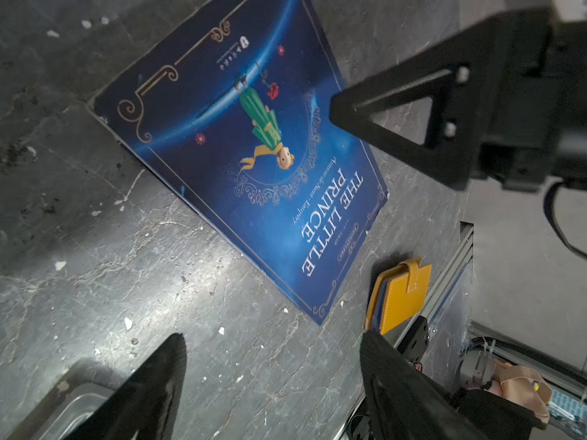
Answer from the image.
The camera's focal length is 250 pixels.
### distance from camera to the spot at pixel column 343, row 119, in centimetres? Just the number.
14.6

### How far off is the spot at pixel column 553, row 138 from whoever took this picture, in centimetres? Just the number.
11.0

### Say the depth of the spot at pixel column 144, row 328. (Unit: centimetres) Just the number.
13.8

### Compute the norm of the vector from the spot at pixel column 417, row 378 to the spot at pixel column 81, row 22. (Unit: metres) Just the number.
0.173

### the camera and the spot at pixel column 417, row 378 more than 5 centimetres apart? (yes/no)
yes

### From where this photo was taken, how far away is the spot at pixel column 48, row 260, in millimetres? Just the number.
104

